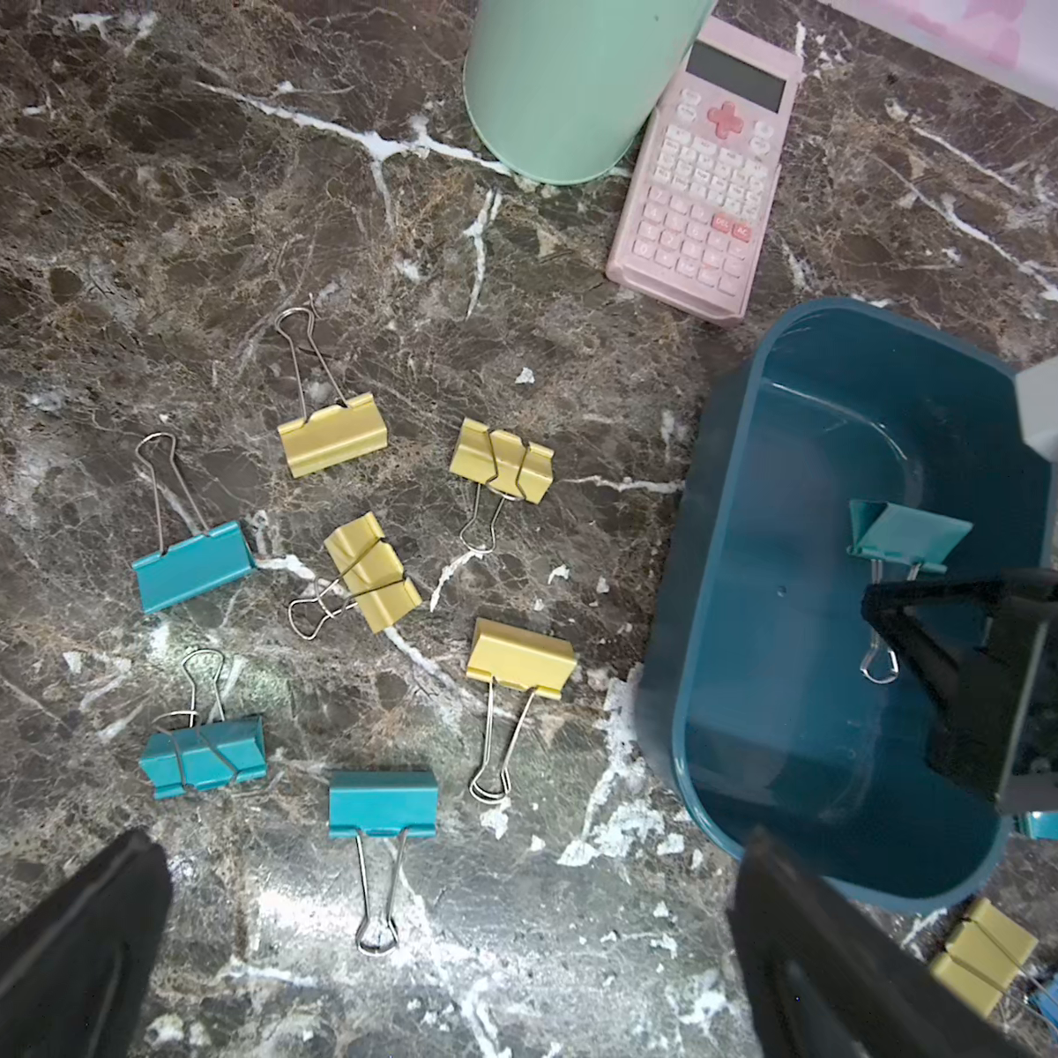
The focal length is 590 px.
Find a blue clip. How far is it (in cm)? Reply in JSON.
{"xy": [379, 802], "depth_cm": 28.0}
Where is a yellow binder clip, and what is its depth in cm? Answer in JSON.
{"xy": [520, 659], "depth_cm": 29.3}
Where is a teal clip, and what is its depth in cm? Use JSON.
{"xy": [209, 755], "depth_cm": 26.7}
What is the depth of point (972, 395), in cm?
30.1
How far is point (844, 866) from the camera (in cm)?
27.1
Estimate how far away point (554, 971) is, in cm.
29.3
